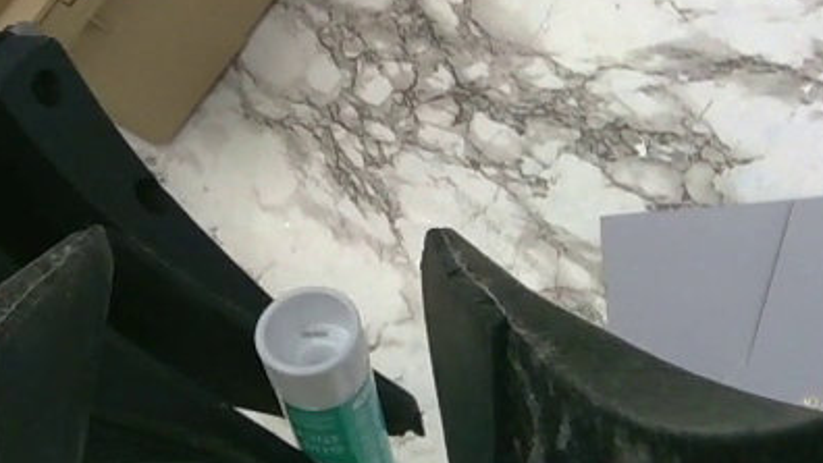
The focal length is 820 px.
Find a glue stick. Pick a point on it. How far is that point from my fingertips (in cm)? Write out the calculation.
Where the fingertips would meet: at (263, 250), depth: about 14.9 cm
Glue stick: at (310, 333), depth: about 15.3 cm
Ahead = object depth - fingertip depth = 15.3 - 14.9 = 0.4 cm
Right of the fingertips: about 0.9 cm
Down from the fingertips: about 1.6 cm
Total distance = sqrt(ahead^2 + right^2 + down^2) = sqrt(0.4^2 + 0.9^2 + 1.6^2) = 1.9 cm
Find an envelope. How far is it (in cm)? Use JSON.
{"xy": [738, 293], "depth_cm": 39.9}
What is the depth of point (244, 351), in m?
0.177
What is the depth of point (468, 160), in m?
0.496
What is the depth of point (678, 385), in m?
0.077
